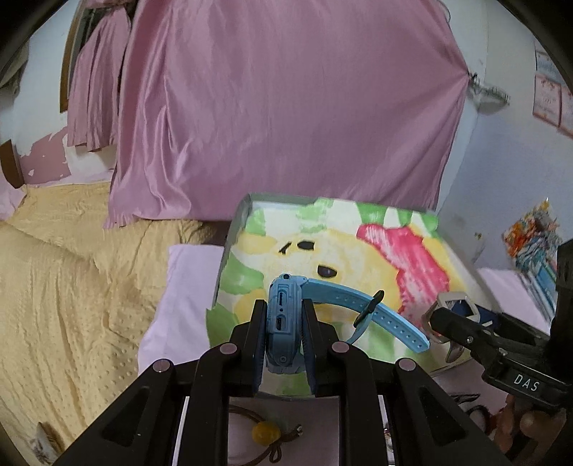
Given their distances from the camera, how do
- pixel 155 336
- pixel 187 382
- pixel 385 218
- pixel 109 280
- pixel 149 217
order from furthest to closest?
pixel 149 217, pixel 109 280, pixel 385 218, pixel 155 336, pixel 187 382

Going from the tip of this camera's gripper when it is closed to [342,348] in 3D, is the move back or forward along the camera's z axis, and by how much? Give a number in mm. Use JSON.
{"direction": "back", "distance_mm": 58}

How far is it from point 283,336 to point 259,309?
0.02 m

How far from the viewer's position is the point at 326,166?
879 millimetres

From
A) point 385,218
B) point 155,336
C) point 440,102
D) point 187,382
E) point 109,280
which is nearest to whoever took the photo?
point 187,382

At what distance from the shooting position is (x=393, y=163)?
34.53 inches

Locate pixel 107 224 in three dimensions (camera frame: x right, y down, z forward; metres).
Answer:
(-0.690, -0.098, 0.658)

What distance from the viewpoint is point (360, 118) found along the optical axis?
0.77 m

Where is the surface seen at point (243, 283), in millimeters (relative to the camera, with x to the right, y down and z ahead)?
(-37, 31, 204)

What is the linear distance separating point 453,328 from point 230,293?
178 mm

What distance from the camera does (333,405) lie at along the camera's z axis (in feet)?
0.44

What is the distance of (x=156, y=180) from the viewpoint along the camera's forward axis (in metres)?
0.62

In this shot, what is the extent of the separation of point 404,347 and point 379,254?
0.14 metres

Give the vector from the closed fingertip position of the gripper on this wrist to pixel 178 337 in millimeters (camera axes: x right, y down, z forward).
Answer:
(-86, 38, 27)

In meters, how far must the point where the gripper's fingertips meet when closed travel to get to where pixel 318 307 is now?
0.08

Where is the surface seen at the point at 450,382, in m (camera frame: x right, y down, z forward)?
(0.172, 0.136, 0.145)

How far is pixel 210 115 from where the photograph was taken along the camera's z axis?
0.67m

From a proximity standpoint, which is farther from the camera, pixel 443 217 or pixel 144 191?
pixel 443 217

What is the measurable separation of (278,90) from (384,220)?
0.68 m

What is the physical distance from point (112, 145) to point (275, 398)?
1366 mm

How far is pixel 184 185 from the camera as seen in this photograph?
2.084 feet

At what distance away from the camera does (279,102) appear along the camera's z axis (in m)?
0.70

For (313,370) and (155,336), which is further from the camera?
(155,336)

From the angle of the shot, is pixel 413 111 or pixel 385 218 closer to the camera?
pixel 385 218

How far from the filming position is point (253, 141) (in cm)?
76.9

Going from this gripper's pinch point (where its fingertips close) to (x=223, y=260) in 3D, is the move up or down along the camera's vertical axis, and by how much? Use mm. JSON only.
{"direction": "up", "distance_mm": 26}

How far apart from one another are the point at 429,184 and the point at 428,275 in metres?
1.01
